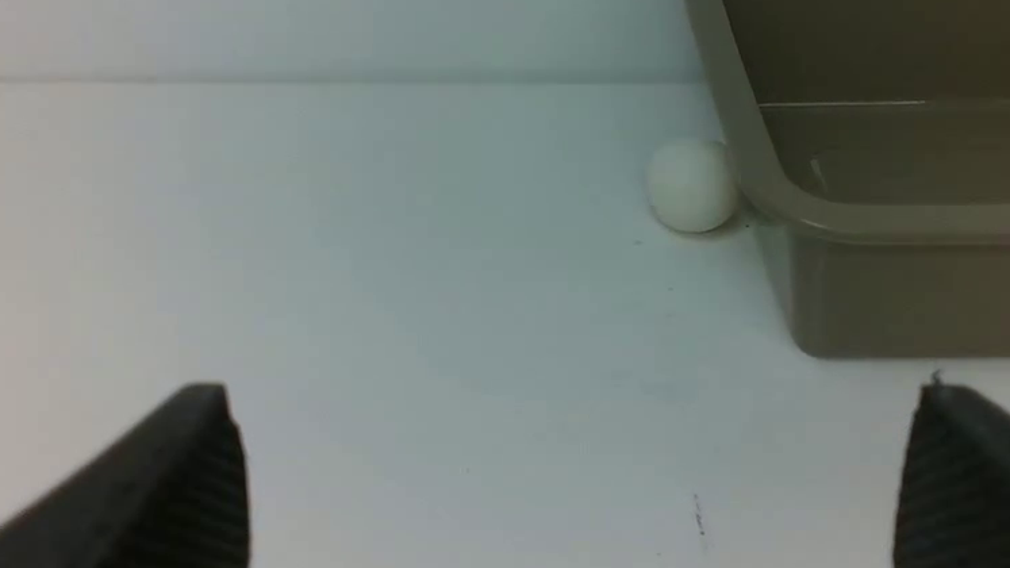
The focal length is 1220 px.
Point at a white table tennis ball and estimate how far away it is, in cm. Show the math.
Pixel: (692, 194)
Edge pixels: (676, 140), (703, 230)
Apparent size = √((703 - 676)² + (230 - 140)²) = 94 px
Actual size ≈ 3.9 cm
Distance = focal length · actual size / apparent size = 1220 · 3.9 / 94 = 50.6 cm
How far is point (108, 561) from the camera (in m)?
0.08
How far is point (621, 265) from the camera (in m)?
0.50
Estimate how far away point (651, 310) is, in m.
0.48
